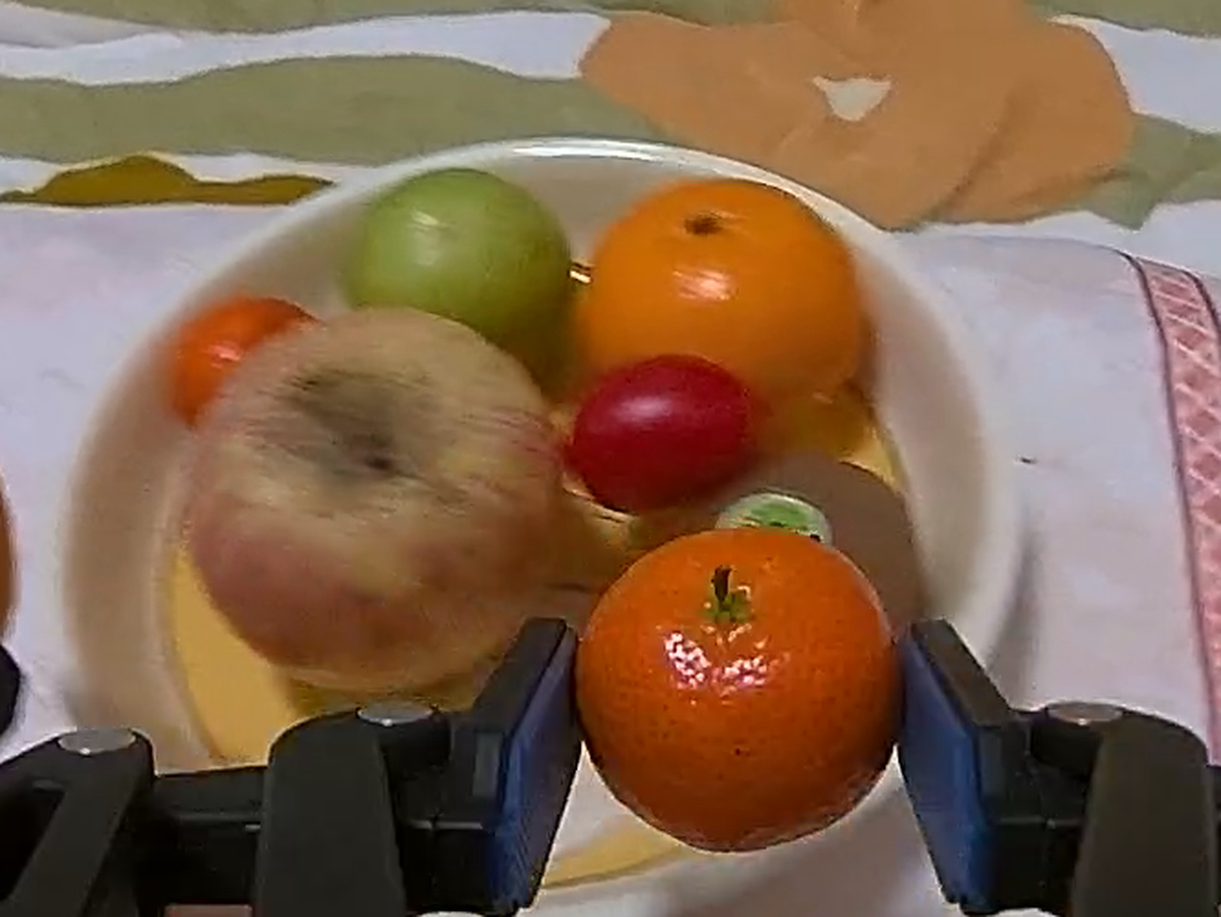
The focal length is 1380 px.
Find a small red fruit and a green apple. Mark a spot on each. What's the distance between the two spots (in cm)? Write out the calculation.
Small red fruit: at (664, 431), depth ≈ 25.4 cm
Green apple: at (457, 266), depth ≈ 29.5 cm
Offset in the image plane ≈ 5.7 cm
Depth offset = 29.5 − 25.4 = 4.1 cm
Straight-line distance = √(offset in the image plane² + depth offset²) = √(5.7² + 4.1²) = 7.0 cm
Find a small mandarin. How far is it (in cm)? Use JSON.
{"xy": [737, 688], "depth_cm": 12.6}
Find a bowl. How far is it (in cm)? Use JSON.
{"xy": [967, 376], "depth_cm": 28.5}
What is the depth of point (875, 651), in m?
0.133
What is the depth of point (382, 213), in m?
0.307
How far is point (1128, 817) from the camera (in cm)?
8.3
